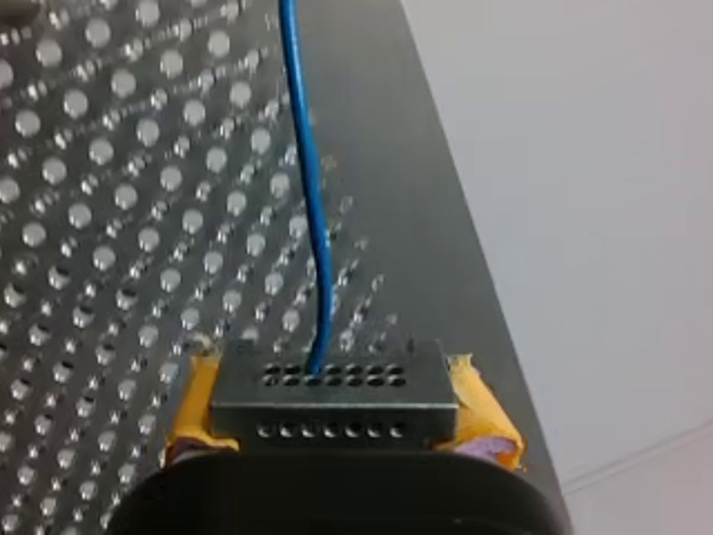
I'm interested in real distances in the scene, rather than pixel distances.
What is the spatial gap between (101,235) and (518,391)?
0.682 feet

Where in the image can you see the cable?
[308,168]

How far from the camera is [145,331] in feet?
0.948

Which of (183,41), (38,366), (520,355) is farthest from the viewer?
(520,355)

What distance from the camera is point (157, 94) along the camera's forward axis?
0.260m

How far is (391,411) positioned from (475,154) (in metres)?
0.207

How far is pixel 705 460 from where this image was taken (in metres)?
0.380

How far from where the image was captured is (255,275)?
0.290m

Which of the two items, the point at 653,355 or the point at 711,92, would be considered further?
the point at 653,355

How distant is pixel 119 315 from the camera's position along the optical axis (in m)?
0.285

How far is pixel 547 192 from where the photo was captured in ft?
1.015

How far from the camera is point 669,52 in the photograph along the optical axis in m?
0.301

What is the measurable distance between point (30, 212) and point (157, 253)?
0.170 ft

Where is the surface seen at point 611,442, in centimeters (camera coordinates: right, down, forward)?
(13.5, 9.3, 36.2)

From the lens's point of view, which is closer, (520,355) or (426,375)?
(426,375)

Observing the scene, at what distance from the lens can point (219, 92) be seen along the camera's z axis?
0.264m

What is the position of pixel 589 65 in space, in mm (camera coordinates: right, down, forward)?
(99, -86, 295)

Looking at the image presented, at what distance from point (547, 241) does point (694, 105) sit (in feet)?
0.284
